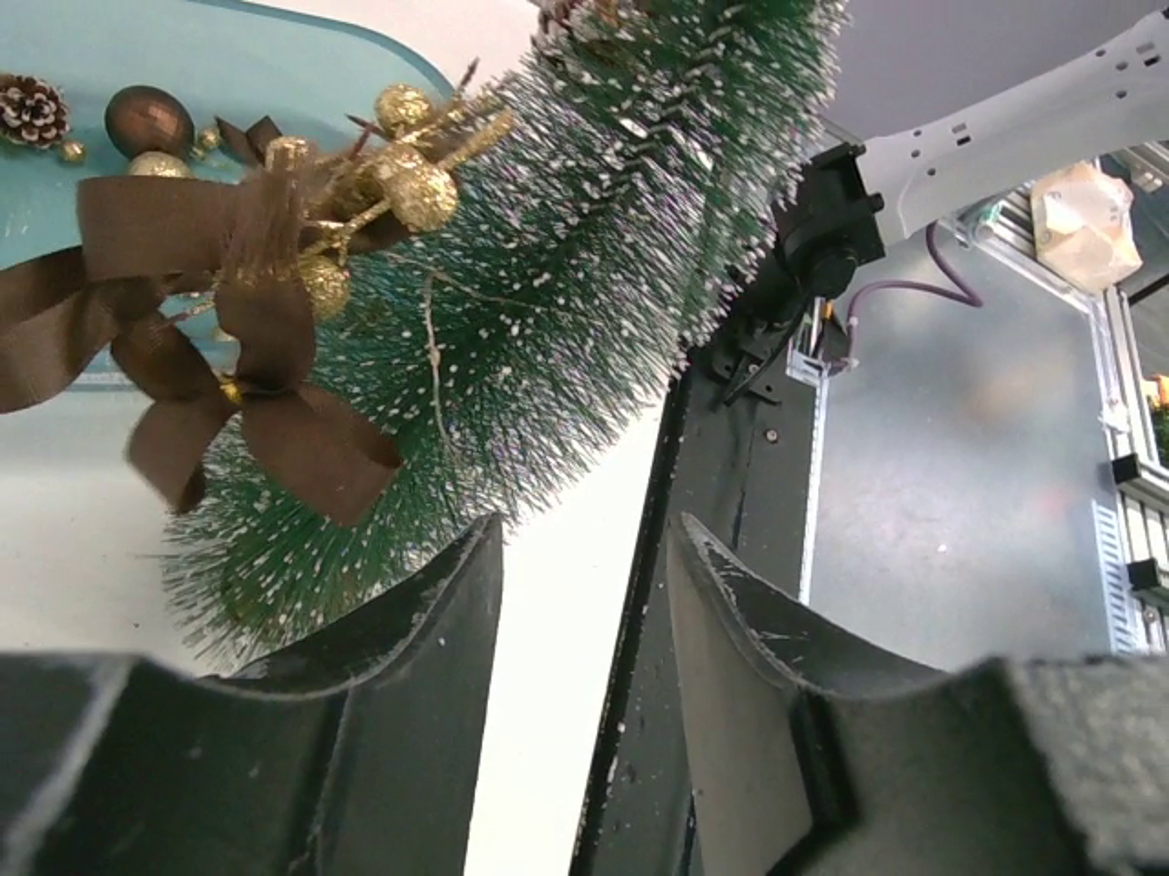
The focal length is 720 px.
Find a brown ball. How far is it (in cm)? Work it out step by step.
Position in the image: (148, 119)
Opposite edges: (149, 86), (149, 150)
Size in the image = 150 − 86 = 64 px
Physical size ≈ 4.0 cm
Depth = focal length × physical size ÷ size in the image = 720 × 4.0 ÷ 64 = 45.0 cm
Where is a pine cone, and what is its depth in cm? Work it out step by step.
Position in the image: (33, 114)
Opposite edges: (34, 77), (34, 146)
Size in the image = 146 − 77 = 69 px
Physical size ≈ 3.8 cm
Depth = focal length × physical size ÷ size in the image = 720 × 3.8 ÷ 69 = 39.7 cm
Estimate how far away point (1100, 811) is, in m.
0.030
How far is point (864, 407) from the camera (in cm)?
63.9
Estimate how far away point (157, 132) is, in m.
0.430
